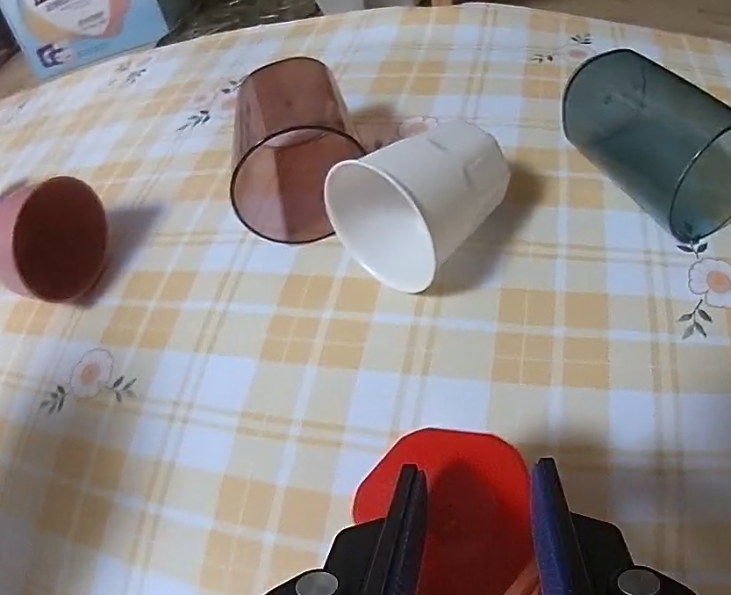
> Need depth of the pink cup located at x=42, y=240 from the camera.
The z-distance from the camera to the pink cup located at x=42, y=240 is 27.3 centimetres.
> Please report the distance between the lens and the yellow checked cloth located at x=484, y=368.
Along the camera's viewing axis, the yellow checked cloth located at x=484, y=368 is 21.8 centimetres out.
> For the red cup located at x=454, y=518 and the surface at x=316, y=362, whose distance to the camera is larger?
Comparing the red cup located at x=454, y=518 with the surface at x=316, y=362, the object at greater depth is the surface at x=316, y=362.
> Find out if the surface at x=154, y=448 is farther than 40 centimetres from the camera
no
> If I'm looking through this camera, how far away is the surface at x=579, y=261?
The distance between the lens and the surface at x=579, y=261 is 24.1 centimetres.
